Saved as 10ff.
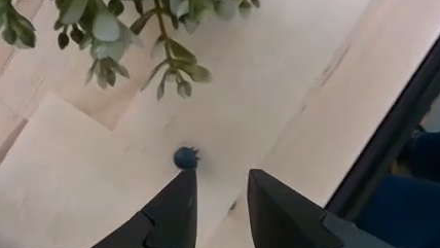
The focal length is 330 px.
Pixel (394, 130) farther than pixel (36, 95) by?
Depth difference is 33 millimeters.
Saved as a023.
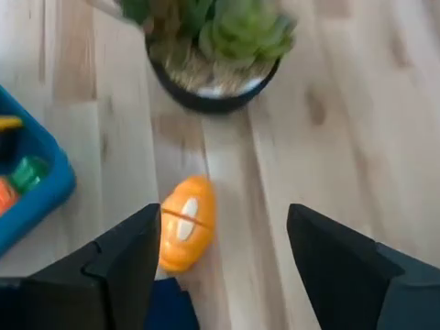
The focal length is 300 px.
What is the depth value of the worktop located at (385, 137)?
Somewhere near 286 millimeters.
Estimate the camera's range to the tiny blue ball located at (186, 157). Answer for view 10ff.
Maybe 204 millimeters.
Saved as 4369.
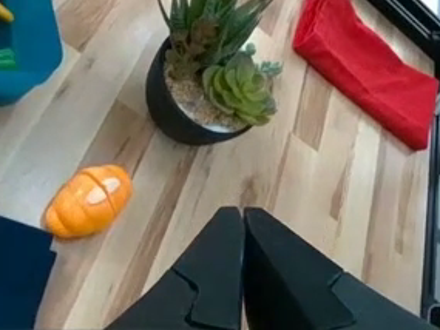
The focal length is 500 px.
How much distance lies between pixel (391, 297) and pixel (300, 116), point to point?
Somewhere around 218 millimeters.
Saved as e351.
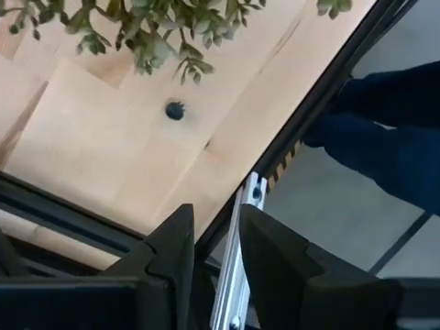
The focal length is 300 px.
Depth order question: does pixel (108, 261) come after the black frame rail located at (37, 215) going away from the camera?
yes
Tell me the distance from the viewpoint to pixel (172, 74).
Somewhere near 237 millimeters.
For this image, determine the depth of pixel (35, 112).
218 millimeters, roughly.
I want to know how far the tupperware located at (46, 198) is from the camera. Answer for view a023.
I'd say 186 millimeters.
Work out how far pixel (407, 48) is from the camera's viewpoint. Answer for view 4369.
755 millimeters or so.
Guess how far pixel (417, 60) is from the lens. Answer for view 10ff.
Roughly 229 millimeters from the viewpoint.
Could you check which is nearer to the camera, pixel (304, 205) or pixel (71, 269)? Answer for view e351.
The nearer one is pixel (71, 269).
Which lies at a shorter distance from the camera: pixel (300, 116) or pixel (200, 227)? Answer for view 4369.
Pixel (200, 227) is nearer the lens.
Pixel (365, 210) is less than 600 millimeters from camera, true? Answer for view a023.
yes
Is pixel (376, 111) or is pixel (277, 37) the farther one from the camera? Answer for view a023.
Pixel (376, 111) is further.
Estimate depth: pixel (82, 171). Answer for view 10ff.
Depth: 199 millimeters.
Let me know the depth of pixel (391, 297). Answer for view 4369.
It's roughly 547 millimeters from the lens.
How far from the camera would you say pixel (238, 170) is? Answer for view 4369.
I'd estimate 481 millimeters.
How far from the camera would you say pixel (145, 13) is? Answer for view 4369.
Estimated at 478 millimeters.
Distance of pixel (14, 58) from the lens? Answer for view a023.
Estimated at 254 millimeters.
